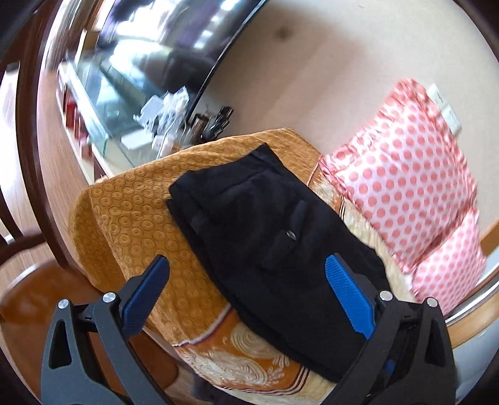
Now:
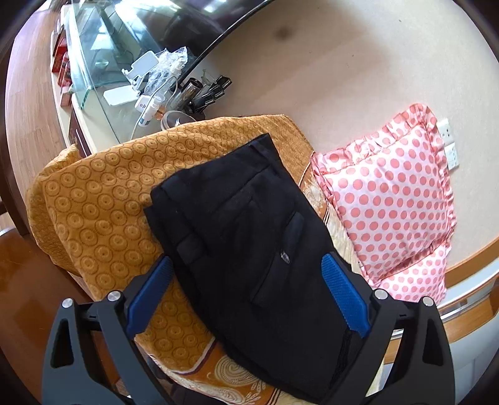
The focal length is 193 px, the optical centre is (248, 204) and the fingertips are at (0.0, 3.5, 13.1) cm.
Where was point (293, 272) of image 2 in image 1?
[301, 247]
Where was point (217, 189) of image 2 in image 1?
[220, 182]
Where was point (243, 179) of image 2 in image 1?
[243, 176]
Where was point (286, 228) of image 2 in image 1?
[290, 212]
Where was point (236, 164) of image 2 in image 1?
[237, 167]
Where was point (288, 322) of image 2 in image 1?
[302, 293]
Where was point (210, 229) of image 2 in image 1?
[213, 207]
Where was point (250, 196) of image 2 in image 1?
[249, 186]
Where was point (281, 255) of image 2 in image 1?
[287, 233]
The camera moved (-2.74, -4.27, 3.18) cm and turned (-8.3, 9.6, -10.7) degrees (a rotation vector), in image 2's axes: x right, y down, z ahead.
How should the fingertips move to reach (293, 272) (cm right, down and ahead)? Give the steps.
In image 1: (301, 247)
Lens distortion: small
Corrected for the turn = (301, 247) rotated by (8.3, -9.6, 10.7) degrees = (261, 223)
Shift in y = 223 − 272 = -49 px
Pixels from centre = 223 − 204 = 19 px
Depth = (focal length × move down − pixels from centre × move ahead) ÷ shift = (193 × (-4.27) − 19 × 3.18) ÷ (-49) = (-824.11 − 60.42) ÷ (-49) = -884.53 ÷ (-49) = 18.1 cm
Right of the camera ≈ 4.5 cm
Down from the camera ≈ 6.7 cm
Offset = (right, down, depth) − fingertips = (4.5, 6.7, 18.1) − (0.0, 3.5, 13.1) = (4.5, 3.2, 5.0) cm
Is that point where the fingertips would close? no
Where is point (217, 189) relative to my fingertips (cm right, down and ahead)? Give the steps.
In image 1: (220, 182)
Lens distortion: small
Corrected for the turn = (220, 182) rotated by (8.3, -9.6, 10.7) degrees = (192, 143)
Shift in y = 143 − 189 = -46 px
Pixels from centre = 143 − 204 = -61 px
Depth = (focal length × move down − pixels from centre × move ahead) ÷ shift = (193 × (-4.27) − (-61) × 3.18) ÷ (-46) = (-824.11 − (-193.98)) ÷ (-46) = -630.13 ÷ (-46) = 13.7 cm
Right of the camera = (x − centre x) × depth ÷ focal length = (217 − 248) × 13.7 ÷ 193 = -2.2 cm
Down from the camera = (y − centre y) × depth ÷ focal length = (189 − 204) × 13.7 ÷ 193 = -1.1 cm
Offset = (right, down, depth) − fingertips = (-2.2, -1.1, 13.7) − (0.0, 3.5, 13.1) = (-2.2, -4.6, 0.6) cm
Is that point where the fingertips would close? no
